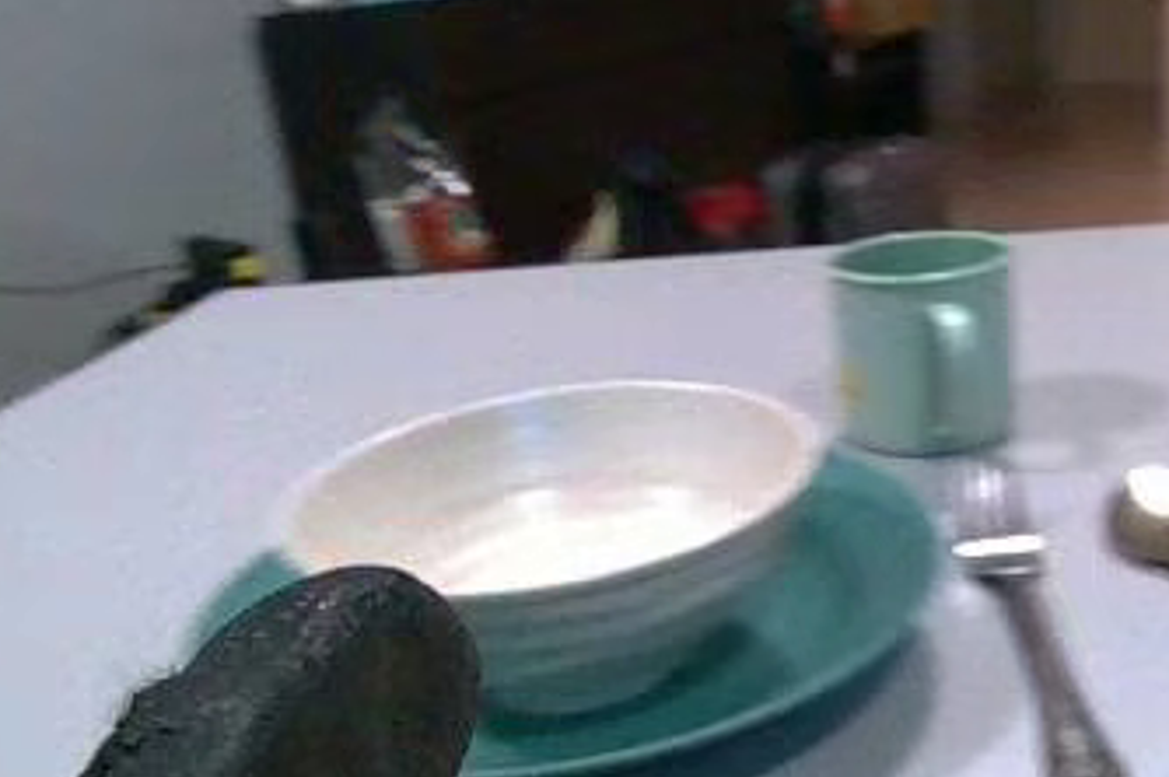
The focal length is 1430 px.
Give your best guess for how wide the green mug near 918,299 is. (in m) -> ~0.070 metres
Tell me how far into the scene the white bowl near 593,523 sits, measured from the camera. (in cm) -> ~46.0 centimetres
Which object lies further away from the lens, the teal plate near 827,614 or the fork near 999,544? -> the fork
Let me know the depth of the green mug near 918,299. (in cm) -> ~56.3 centimetres
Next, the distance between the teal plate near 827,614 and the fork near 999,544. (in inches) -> ~3.7 inches
